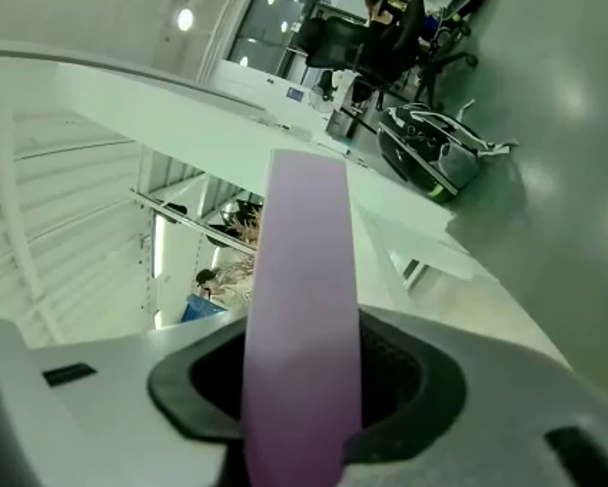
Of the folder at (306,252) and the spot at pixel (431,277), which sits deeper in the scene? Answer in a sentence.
Comparing how far the folder at (306,252) and the spot at pixel (431,277) are from the camera, the farther is the spot at pixel (431,277).
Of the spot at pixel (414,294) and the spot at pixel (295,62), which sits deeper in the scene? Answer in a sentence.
Comparing how far the spot at pixel (414,294) and the spot at pixel (295,62) are from the camera, the farther is the spot at pixel (295,62).
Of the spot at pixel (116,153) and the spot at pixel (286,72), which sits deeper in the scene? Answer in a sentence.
Comparing how far the spot at pixel (116,153) and the spot at pixel (286,72) are from the camera, the farther is the spot at pixel (286,72).
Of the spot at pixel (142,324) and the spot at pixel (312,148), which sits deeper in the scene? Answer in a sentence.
Comparing how far the spot at pixel (142,324) and the spot at pixel (312,148) are from the camera, the farther is the spot at pixel (142,324).
